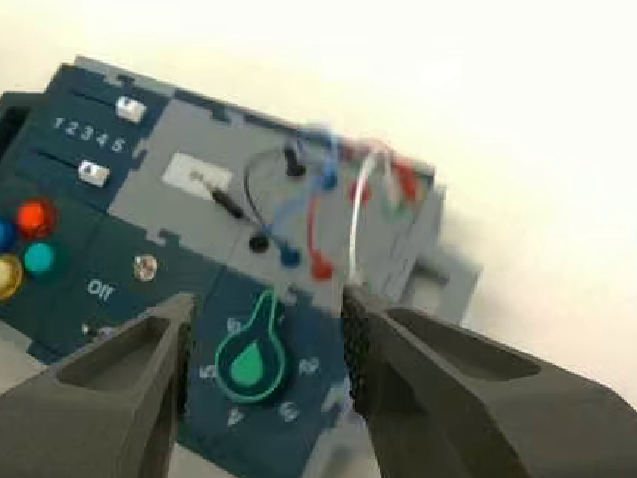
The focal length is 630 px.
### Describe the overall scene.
A dark blue and grey panel made of interlocking pieces lies on a pale surface, seen from above between two dark gripper fingers. It has sliders, colourful round buttons, a knob with numbers around it, and a group of coloured wires with plugs. The right side of the view is mostly empty and bright.

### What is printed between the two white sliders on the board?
The numbers 1 to 5 are printed in a row between them.

### Compared with pixel [287, 343], is pixel [528, 333] closer to the camera? True or false?
false

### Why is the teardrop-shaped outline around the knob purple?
The teardrop-shaped outline isn't purple; it's green.

### In terms of distance to the camera, which is greater: the dial at pixel [249, 355] or the point at pixel [139, 208]? Tell me briefly.
The point at pixel [139, 208].

### Give me the direct distance from the point at pixel [139, 208] to the dial at pixel [249, 355]. Round it. Tell me briefly.
It's about 0.14 meters.

### What depth would a depth sensor at the camera report for pixel [308, 402]? Round it. Tell me briefly.
It's 0.37 meters away.

